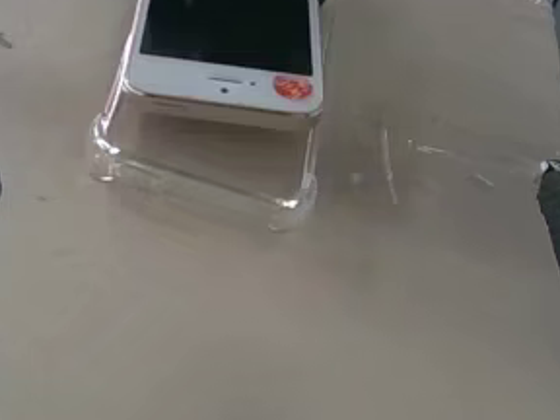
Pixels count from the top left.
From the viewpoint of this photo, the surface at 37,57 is 21.9 cm away.
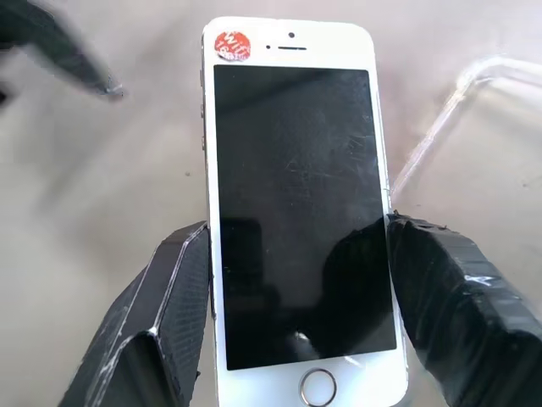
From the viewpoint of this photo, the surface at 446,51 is 12.7 cm away.
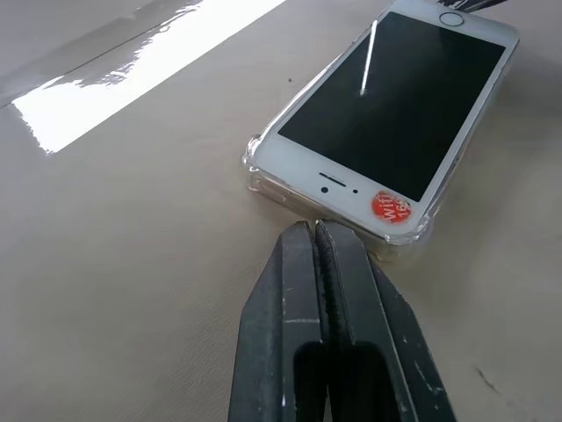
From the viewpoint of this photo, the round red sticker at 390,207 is 10.6 cm away.
